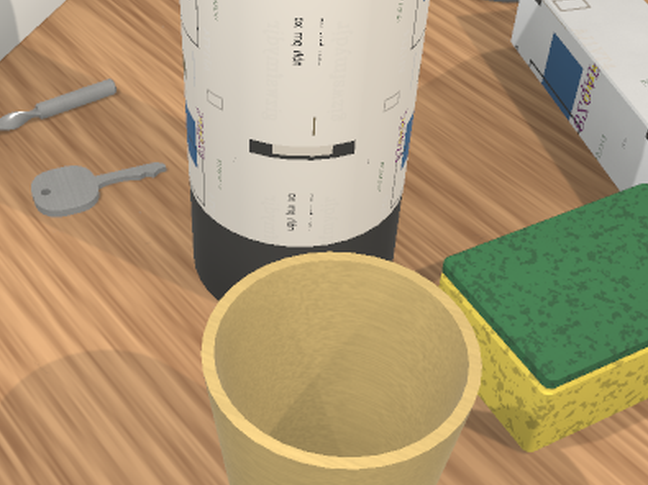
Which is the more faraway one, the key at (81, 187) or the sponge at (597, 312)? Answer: The key is farther.
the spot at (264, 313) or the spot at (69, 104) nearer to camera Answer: The closer one is the spot at (264, 313).
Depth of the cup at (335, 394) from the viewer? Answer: Maybe 29.7 cm.
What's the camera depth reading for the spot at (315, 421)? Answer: The spot at (315, 421) sits about 30.4 cm away.
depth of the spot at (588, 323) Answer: The spot at (588, 323) sits about 32.2 cm away.
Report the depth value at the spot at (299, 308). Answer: 27.5 cm from the camera.
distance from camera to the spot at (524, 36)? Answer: About 48.8 cm.
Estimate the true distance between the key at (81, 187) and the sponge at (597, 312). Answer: It comes to 20.5 cm.
